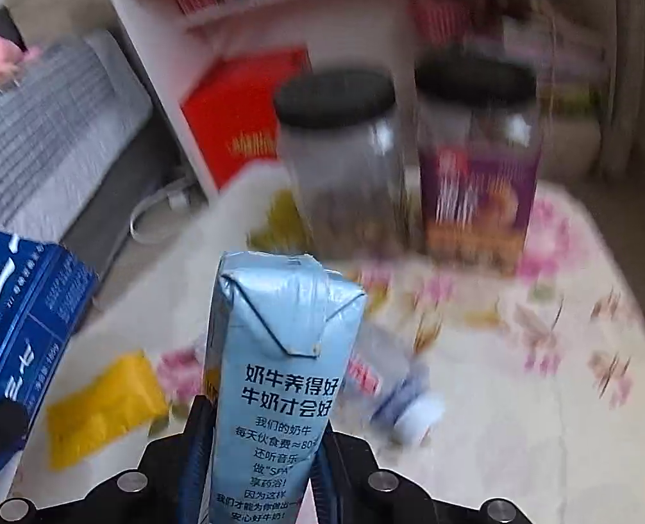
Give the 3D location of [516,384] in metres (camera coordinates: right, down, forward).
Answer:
(0.144, 0.083, 0.252)

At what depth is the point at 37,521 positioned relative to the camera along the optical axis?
52mm

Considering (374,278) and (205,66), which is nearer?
(374,278)

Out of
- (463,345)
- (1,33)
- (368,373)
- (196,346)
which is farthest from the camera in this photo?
(1,33)

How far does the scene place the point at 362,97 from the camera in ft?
0.862

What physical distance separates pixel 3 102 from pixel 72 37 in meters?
0.318

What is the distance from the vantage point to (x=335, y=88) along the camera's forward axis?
0.916ft

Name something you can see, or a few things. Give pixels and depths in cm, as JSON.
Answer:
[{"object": "yellow wrapper", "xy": [100, 412], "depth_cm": 27.6}, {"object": "blue box", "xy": [4, 328], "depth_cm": 14.1}, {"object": "light blue milk carton", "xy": [283, 393], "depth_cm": 8.5}]

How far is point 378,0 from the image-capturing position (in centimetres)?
91.6

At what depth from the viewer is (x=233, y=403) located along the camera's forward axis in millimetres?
85

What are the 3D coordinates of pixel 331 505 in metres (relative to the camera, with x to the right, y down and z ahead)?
(0.003, 0.051, 0.073)

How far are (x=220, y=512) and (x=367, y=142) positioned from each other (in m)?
0.248

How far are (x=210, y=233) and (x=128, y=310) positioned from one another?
0.432 feet

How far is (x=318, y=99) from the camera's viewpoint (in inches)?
10.64

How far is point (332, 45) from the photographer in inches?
40.10

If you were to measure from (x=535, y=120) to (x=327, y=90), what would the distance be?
158 mm

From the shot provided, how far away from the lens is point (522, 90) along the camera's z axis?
0.764 feet
